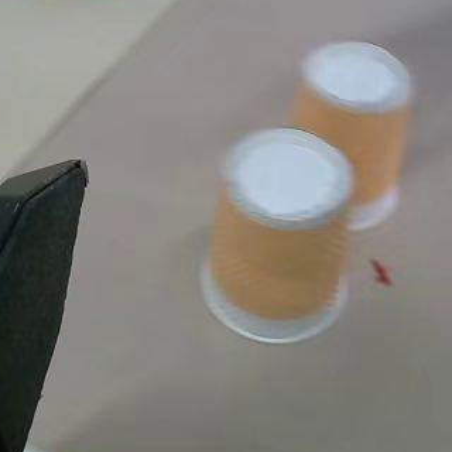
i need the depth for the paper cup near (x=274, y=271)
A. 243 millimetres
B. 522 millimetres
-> A. 243 millimetres
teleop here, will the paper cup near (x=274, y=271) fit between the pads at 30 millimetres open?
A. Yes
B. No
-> B. No
